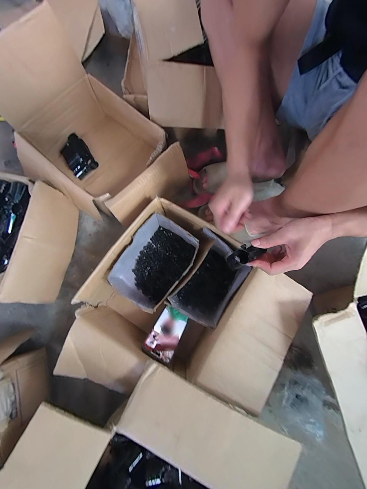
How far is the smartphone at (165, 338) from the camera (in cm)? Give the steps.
Edges: (179, 311), (152, 357)
True size across the line of sight ≈ 12.6 cm
Apparent size = sqrt((179 - 152)^2 + (357 - 311)^2) = 53 px
Focal length ≈ 180 px
Depth = focal length * true size / apparent size = 180 * 12.6 / 53 = 42.8 cm
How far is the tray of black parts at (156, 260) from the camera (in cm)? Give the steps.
Edges: (179, 225), (129, 299)
True size across the line of sight ≈ 23.6 cm
Apparent size = sqrt((179 - 129)^2 + (299 - 225)^2) = 89 px
Depth = focal length * true size / apparent size = 180 * 23.6 / 89 = 47.7 cm
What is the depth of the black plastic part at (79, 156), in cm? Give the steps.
Edges: (68, 136), (93, 171)
True size across the line of sight ≈ 14.3 cm
Apparent size = sqrt((93 - 68)^2 + (171 - 136)^2) = 43 px
Depth = focal length * true size / apparent size = 180 * 14.3 / 43 = 59.9 cm
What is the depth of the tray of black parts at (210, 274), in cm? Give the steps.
Edges: (227, 245), (184, 314)
True size across the line of sight ≈ 21.1 cm
Apparent size = sqrt((227 - 184)^2 + (314 - 245)^2) = 81 px
Depth = focal length * true size / apparent size = 180 * 21.1 / 81 = 46.9 cm
